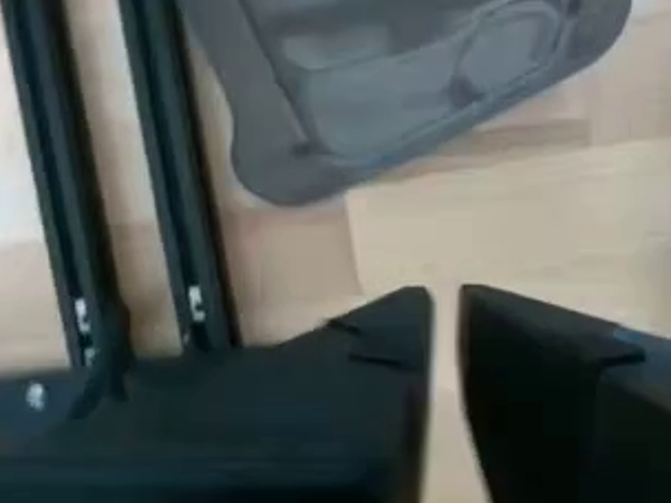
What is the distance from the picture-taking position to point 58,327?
1.051 feet

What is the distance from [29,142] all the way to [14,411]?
0.114 metres

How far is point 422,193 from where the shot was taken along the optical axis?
0.300 meters

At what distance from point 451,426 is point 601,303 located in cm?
8.3

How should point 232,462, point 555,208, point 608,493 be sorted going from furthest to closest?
point 555,208, point 608,493, point 232,462

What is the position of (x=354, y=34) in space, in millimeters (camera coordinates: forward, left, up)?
(290, -8, 90)

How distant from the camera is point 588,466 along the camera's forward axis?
2.69 inches

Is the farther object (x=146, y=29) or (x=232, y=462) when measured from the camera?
(x=146, y=29)

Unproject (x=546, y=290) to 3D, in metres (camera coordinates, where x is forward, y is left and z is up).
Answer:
(0.296, -0.088, -0.016)

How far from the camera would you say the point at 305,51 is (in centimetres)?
29.5

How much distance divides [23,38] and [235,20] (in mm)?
89

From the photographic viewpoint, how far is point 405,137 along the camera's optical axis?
0.296 meters

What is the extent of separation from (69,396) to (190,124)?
0.124 m

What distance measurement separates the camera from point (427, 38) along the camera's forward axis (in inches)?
11.24

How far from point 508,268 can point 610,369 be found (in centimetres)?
23.7

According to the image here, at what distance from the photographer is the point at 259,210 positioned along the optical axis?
31.4cm

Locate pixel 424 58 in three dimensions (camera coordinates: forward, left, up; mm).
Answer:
(287, -37, 79)

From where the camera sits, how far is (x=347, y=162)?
0.301 m

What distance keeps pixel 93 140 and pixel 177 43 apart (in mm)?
58

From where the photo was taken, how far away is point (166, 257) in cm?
30.7

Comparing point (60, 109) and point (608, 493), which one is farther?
point (60, 109)

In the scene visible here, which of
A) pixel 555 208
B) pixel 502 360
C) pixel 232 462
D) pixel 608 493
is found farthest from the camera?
pixel 555 208

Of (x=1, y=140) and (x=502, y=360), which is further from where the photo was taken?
(x=1, y=140)
